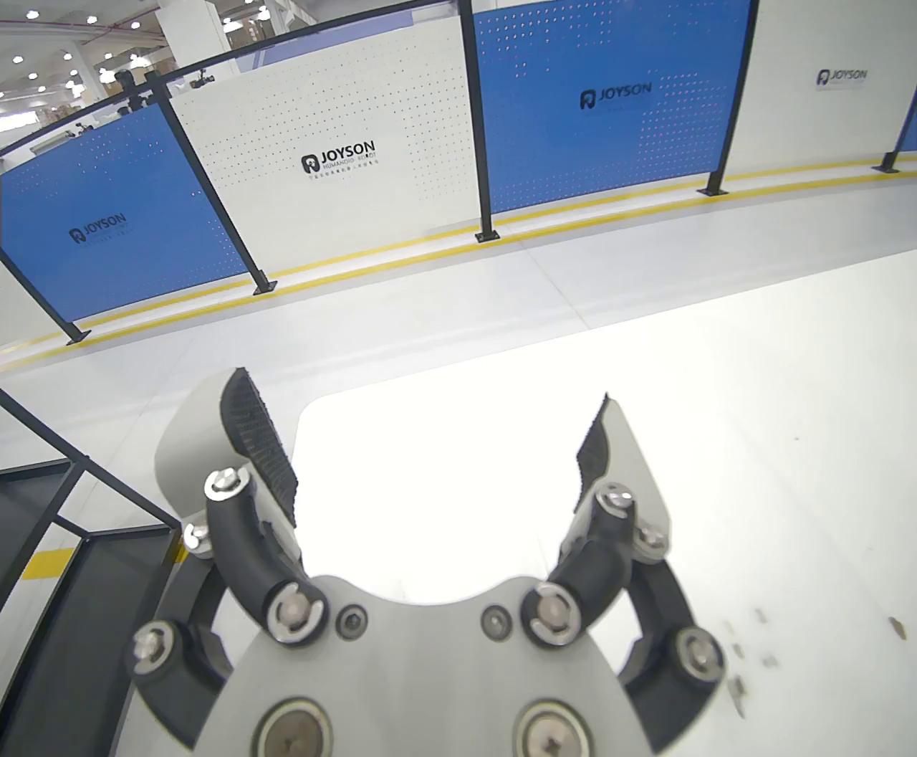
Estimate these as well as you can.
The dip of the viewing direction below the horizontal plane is 43°.
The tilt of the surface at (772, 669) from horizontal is 0°.
